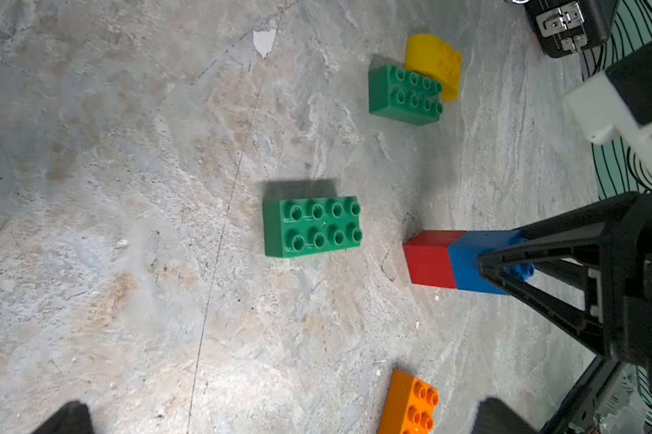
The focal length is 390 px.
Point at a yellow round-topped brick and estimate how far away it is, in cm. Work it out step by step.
Location: (433, 65)
Edges: (408, 40), (460, 84)
Size in the image = sqrt((460 - 408)^2 + (84 - 40)^2) = 68 px
Physical size: about 6.0 cm
Depth = focal length * physical size / size in the image = 390 * 6.0 / 68 = 34.4 cm
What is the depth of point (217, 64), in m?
0.23
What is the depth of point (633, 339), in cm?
18.5
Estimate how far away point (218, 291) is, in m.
0.22
